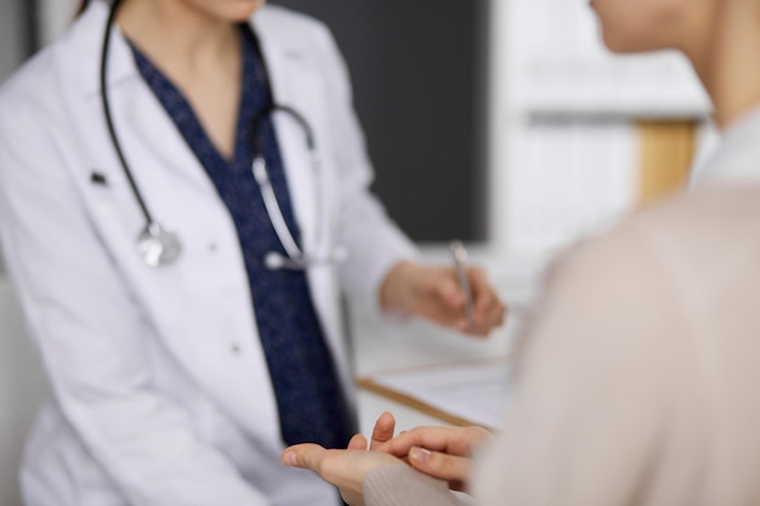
How far apart, point to point, are the stethoscope chest piece at pixel (158, 245) and the pen at pixel (463, 278) in centimeters?
33 cm

Can you tell whether the stethoscope chest piece is broader than 2.3 cm? Answer yes or no.
yes

Tell me the distance from the camera to the clipboard. Measure in centimeters.
133 cm

So how far away from us is the pen in this picture in centimeters?
143 cm

Looking at the pen, how wide is it in centimeters?
1 cm

